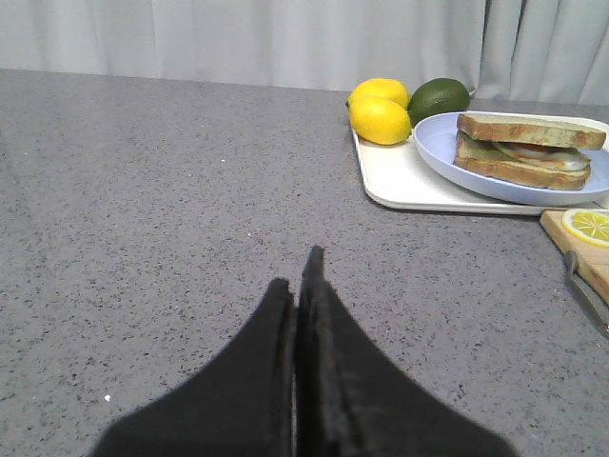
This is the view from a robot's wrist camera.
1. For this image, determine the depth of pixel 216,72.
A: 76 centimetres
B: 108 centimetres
A
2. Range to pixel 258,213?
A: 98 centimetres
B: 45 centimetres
B
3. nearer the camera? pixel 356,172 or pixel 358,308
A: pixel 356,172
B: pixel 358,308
B
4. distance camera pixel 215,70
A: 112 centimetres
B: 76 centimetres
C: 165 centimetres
B
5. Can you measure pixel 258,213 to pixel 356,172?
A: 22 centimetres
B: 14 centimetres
B
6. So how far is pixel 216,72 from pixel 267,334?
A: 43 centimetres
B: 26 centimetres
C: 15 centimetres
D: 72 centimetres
D
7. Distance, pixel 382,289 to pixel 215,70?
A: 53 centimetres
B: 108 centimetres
A
